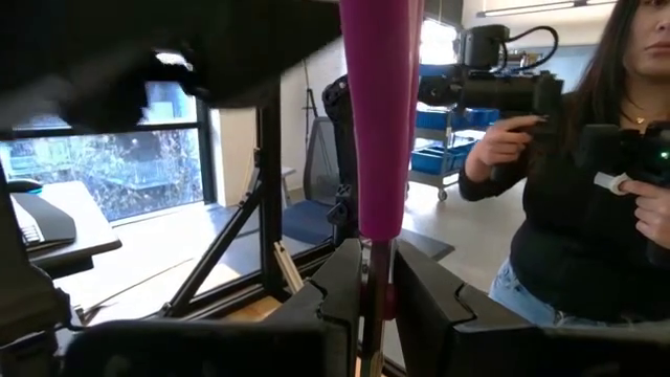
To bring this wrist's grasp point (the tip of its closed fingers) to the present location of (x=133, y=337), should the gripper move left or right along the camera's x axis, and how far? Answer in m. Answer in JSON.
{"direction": "left", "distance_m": 0.032}

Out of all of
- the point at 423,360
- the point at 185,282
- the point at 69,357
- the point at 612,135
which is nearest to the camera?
the point at 69,357

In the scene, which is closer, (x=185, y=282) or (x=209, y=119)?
(x=185, y=282)

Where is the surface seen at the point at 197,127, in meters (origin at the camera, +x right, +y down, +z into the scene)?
(-1.335, -0.617, 3.207)

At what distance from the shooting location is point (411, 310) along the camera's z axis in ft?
0.247

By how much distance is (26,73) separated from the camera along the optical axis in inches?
3.55

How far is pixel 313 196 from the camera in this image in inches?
84.06

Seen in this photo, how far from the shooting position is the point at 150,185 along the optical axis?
3.068m

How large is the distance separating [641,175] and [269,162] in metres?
0.509

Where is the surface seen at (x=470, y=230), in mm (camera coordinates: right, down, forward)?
(1167, 341, 2977)

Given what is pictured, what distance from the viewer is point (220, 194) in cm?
327.6

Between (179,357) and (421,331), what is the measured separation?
1.91 inches

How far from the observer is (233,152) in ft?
10.492

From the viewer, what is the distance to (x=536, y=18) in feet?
11.523

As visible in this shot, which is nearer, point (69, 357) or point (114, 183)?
point (69, 357)

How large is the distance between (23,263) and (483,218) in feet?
11.090

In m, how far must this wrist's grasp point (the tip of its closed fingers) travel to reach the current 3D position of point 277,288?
0.612

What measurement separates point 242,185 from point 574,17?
3.652m

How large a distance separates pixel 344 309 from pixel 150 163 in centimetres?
343.1

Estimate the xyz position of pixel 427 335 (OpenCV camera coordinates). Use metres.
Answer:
(0.017, 0.028, 0.065)

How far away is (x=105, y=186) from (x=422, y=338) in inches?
134.83

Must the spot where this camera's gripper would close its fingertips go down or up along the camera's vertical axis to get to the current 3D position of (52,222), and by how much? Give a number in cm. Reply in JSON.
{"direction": "down", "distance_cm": 5.3}

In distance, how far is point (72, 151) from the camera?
268.2 cm

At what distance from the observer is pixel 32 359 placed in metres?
0.428

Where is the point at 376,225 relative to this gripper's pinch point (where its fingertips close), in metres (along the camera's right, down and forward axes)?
(-0.001, -0.012, -0.033)

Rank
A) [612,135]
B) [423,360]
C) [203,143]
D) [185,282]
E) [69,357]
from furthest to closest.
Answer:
[203,143] → [185,282] → [612,135] → [423,360] → [69,357]

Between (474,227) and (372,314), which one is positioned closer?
(372,314)
